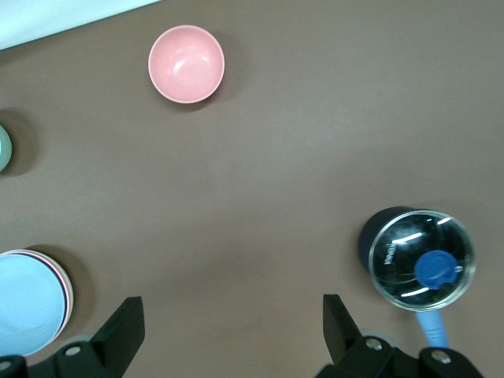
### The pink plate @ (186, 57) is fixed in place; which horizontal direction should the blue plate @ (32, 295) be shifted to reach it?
right

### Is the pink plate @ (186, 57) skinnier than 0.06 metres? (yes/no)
no

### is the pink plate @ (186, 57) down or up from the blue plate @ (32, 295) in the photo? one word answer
up

